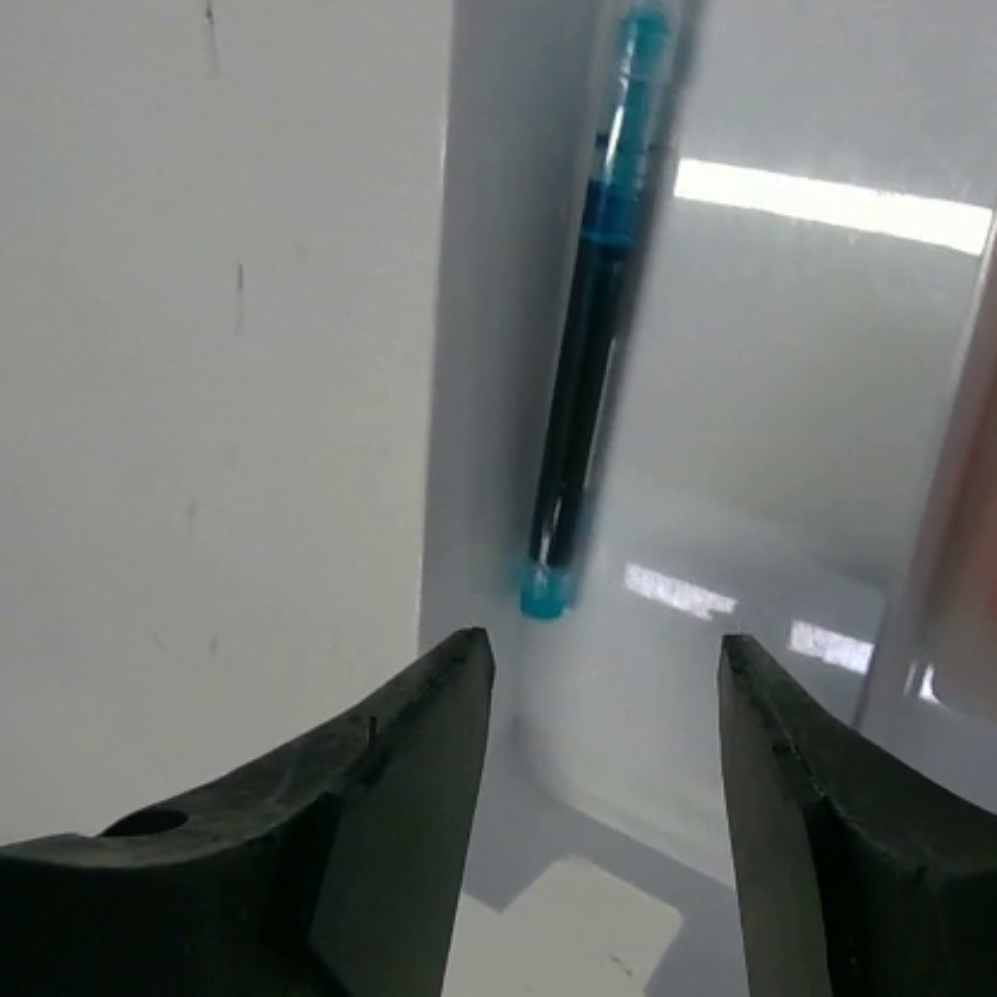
(1) Camera-to-blue pen @ <650, 25> range (mm)?
Solution: about 149 millimeters
(2) Does the direction the gripper faces take it within 32 millimeters of the blue pen @ <650, 25>?
Solution: no
